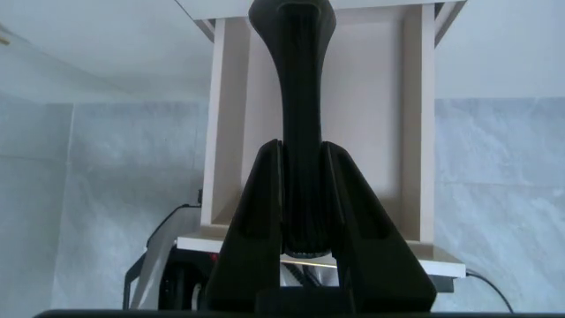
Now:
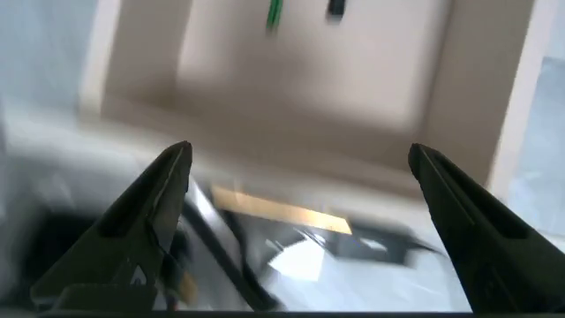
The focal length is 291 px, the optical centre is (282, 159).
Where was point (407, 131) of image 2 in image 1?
[396, 200]
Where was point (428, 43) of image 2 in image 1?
[398, 138]
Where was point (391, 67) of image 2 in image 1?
[376, 159]
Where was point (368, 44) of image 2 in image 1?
[357, 147]
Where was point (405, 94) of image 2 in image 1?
[390, 175]
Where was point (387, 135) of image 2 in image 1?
[383, 205]
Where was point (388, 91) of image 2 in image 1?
[378, 175]
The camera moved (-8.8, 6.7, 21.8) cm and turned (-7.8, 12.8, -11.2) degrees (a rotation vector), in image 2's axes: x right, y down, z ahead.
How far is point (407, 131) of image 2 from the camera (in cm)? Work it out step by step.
In image 1: (396, 200)
Lens distortion: small
Corrected for the turn = (396, 200) rotated by (7.8, -12.8, 11.2) degrees = (320, 173)
Disparity in x = 320 - 407 = -87 px
Pixels from centre = 320 - 282 = 38 px
Depth = (focal length * move right - pixels from centre * move ahead) / disparity = (291 * (-8.8) - 38 * 21.8) / (-87) = (-2560.8 - 828.4) / (-87) = -3389.2 / (-87) = 39.0 cm
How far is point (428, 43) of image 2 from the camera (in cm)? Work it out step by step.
In image 1: (398, 138)
Lens distortion: small
Corrected for the turn = (398, 138) rotated by (7.8, -12.8, 11.2) degrees = (335, 116)
Disparity in x = 335 - 428 = -93 px
Pixels from centre = 335 - 282 = 53 px
Depth = (focal length * move right - pixels from centre * move ahead) / disparity = (291 * (-8.8) - 53 * 21.8) / (-93) = (-2560.8 - 1155.4) / (-93) = -3716.2 / (-93) = 40.0 cm
